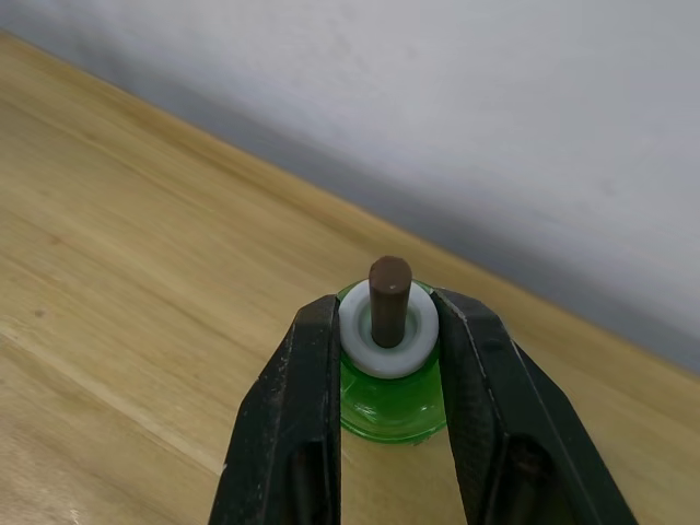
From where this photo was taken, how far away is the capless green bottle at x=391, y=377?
8.9 cm.

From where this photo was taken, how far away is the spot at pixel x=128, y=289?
15.4 cm.

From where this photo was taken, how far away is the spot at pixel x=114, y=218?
16.9 cm.

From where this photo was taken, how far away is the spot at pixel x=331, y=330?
7.9 cm.

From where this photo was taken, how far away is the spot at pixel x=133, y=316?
14.9 cm.

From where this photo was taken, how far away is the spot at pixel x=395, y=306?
7.9 cm.

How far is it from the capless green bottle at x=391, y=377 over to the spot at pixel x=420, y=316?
~1.4 cm

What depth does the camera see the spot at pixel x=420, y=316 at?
That's 9.1 cm.

